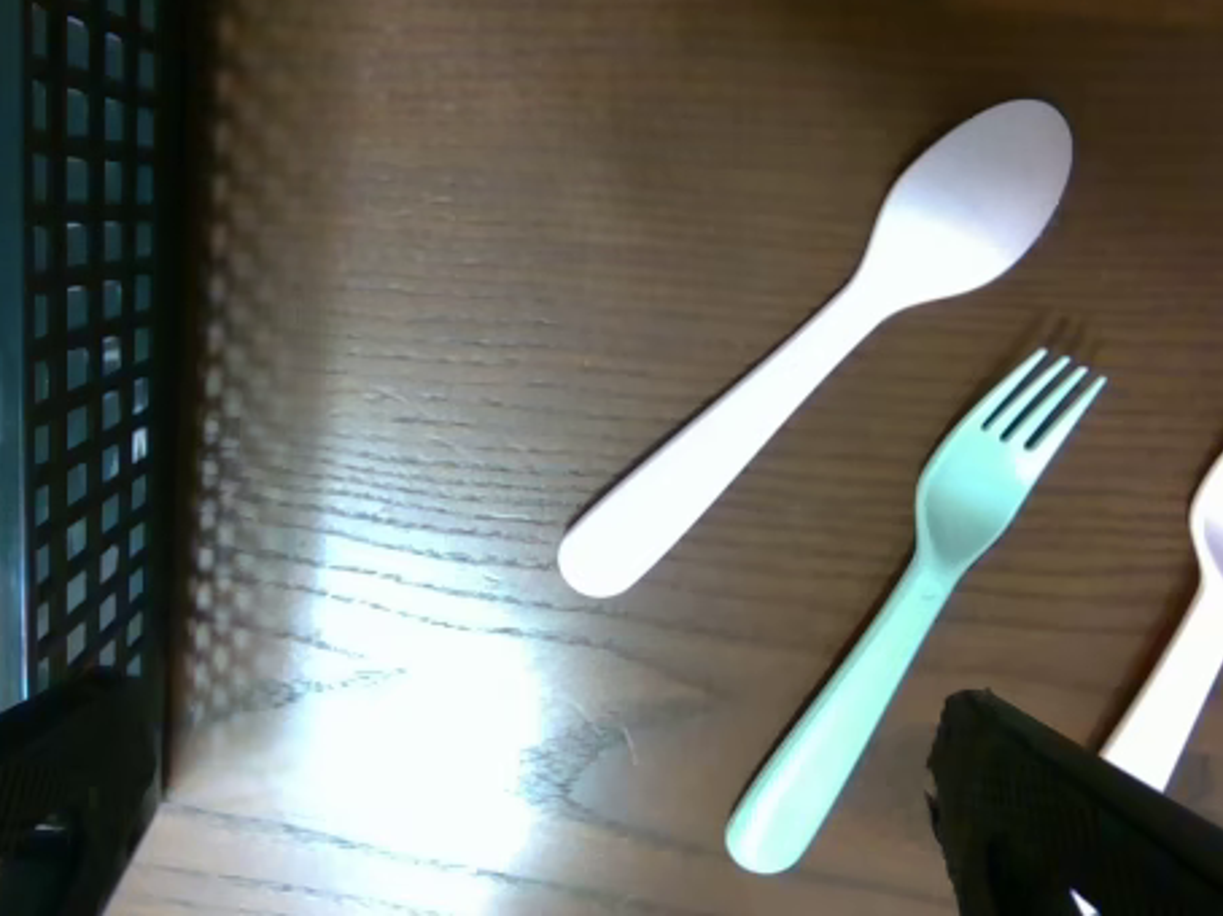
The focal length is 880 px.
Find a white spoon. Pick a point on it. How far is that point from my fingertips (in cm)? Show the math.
Where the fingertips would meet: at (531, 748), depth: about 9.5 cm
White spoon: at (976, 192), depth: about 20.2 cm
Forward = object depth - fingertip depth = 20.2 - 9.5 = 10.7 cm
Right of the fingertips: about 10.3 cm
Down from the fingertips: about -8.9 cm
Total distance = sqrt(forward^2 + right^2 + down^2) = sqrt(10.7^2 + 10.3^2 + (-8.9)^2) = 17.3 cm
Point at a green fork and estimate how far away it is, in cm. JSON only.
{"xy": [992, 456], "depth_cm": 21.5}
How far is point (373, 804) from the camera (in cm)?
25.5
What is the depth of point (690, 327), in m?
0.217
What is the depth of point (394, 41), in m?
0.207
